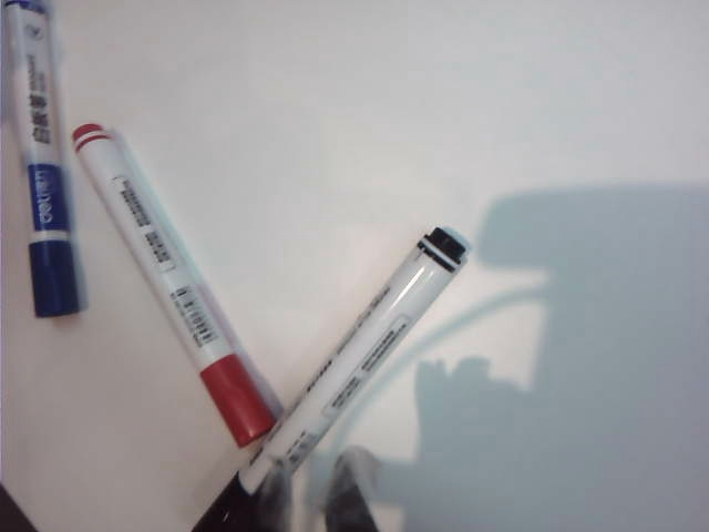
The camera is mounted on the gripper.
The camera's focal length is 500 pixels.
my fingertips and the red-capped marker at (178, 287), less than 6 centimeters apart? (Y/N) N.
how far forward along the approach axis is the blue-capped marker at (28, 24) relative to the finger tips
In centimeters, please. 17.9
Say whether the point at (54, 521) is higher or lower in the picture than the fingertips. Lower.
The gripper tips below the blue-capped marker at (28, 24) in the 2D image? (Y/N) Y.
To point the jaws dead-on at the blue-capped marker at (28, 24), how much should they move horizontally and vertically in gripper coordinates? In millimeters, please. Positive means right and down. (-142, -56)
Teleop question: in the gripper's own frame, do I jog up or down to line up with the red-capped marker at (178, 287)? down
